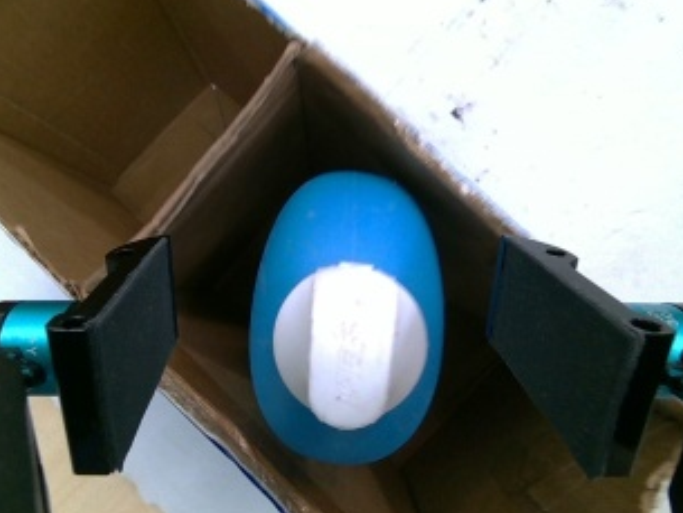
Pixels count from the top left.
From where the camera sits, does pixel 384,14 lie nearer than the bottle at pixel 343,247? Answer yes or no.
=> no
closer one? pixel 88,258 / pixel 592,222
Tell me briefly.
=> Closer: pixel 88,258
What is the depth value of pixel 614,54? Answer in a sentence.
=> That's 12.2 inches.
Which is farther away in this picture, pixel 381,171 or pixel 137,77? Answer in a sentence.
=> That would be pixel 137,77.
